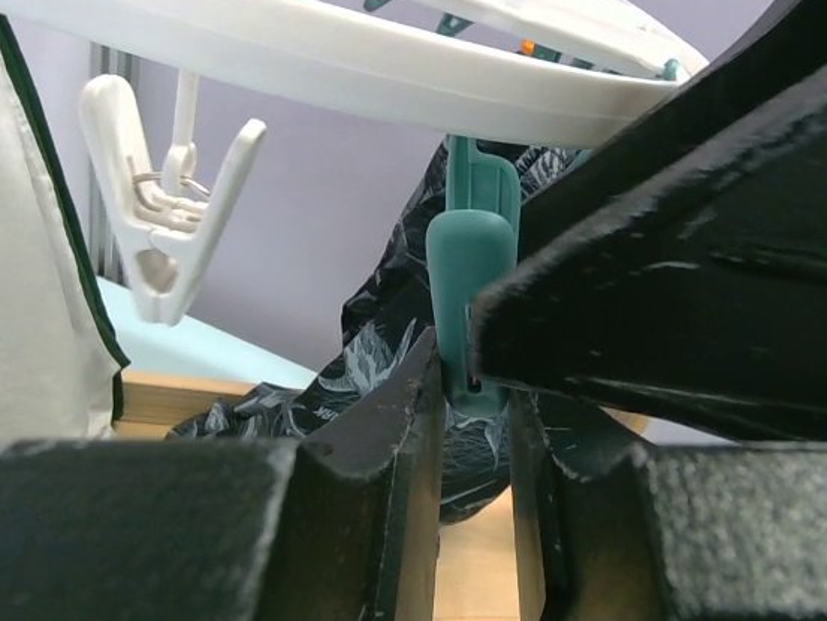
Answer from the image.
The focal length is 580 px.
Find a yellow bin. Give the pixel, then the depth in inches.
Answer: No yellow bin in view, so I can't say.
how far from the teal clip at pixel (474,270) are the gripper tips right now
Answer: 1.4 in
